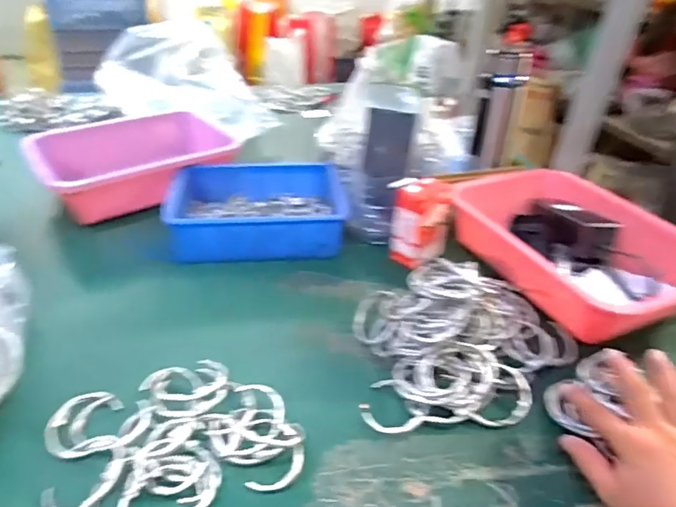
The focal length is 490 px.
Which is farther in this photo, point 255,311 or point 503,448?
point 255,311

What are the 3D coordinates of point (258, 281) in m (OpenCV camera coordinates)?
(-0.105, 0.037, 0.634)

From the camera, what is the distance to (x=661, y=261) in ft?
1.987

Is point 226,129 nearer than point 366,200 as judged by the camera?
No

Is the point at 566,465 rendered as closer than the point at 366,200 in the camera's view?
Yes

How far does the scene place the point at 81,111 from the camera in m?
1.032

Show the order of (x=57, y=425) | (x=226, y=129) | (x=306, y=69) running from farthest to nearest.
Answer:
(x=306, y=69) → (x=226, y=129) → (x=57, y=425)

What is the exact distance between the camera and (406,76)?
2.379 meters

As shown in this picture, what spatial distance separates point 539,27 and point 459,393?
240.1 cm

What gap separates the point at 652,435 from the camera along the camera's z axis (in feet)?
1.272

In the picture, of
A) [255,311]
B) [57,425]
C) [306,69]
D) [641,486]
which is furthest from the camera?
[306,69]

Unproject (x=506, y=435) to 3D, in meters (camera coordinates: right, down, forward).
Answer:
(0.156, 0.170, 0.462)

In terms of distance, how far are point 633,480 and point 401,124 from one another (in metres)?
0.478

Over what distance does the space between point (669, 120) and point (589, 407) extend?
1524 mm

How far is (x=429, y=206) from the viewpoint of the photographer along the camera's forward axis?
64.1 centimetres

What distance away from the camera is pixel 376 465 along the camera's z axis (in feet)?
1.383

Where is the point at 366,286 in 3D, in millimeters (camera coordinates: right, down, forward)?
(35, 41, 610)

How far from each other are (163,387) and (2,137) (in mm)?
803

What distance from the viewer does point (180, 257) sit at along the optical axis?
2.135 feet

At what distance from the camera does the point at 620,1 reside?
0.660 meters

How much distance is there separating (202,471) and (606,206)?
61.4 centimetres

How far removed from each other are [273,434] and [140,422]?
121 mm

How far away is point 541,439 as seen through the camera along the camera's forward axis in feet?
1.507
